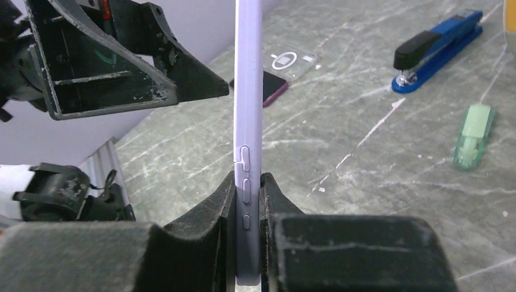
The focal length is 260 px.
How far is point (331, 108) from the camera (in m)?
0.42
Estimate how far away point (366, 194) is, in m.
0.31
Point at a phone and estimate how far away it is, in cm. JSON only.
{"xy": [274, 83], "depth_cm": 51.2}
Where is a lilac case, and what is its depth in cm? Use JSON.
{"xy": [246, 120], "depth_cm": 11.7}
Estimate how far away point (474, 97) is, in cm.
32.6
